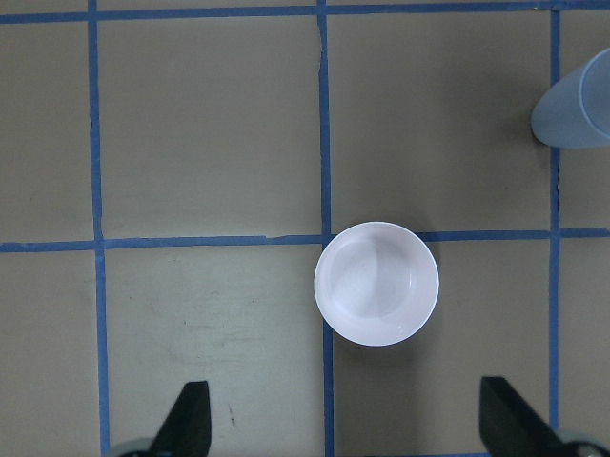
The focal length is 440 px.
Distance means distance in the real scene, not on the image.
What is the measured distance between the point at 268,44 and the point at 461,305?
343mm

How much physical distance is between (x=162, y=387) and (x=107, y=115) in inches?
11.62

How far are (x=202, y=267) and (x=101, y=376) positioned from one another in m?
0.161

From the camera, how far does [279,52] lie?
1.521 ft

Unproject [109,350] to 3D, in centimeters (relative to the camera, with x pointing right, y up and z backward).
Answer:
(-21.3, -12.9, -47.4)

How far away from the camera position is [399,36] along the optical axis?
462 millimetres

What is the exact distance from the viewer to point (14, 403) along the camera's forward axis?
18.72 inches

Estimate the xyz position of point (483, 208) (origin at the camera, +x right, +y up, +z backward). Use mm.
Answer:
(186, 23, -467)

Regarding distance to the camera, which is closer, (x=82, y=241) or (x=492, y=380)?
(x=492, y=380)

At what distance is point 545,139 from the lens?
44.9 cm

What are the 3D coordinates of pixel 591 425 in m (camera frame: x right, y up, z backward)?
(0.305, -0.210, -0.472)

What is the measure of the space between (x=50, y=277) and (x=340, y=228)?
1.029ft

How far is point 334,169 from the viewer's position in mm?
467

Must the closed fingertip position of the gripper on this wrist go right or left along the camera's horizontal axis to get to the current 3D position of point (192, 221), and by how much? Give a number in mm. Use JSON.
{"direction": "left", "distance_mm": 135}

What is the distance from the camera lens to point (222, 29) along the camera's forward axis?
1.519 ft

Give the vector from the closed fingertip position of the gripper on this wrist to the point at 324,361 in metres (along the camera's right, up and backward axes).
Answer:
(0.006, -0.083, -0.312)

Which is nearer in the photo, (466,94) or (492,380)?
(492,380)

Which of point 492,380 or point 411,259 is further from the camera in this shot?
point 411,259

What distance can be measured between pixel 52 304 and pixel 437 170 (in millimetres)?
433

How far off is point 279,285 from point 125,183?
19.6cm

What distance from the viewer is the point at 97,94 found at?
46.6cm

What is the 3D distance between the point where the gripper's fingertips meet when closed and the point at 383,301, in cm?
31.4

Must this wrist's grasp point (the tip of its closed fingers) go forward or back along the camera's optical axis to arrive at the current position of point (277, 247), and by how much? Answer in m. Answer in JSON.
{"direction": "forward", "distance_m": 0.309}

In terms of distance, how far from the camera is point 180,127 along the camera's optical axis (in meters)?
0.466

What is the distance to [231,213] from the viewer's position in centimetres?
46.9
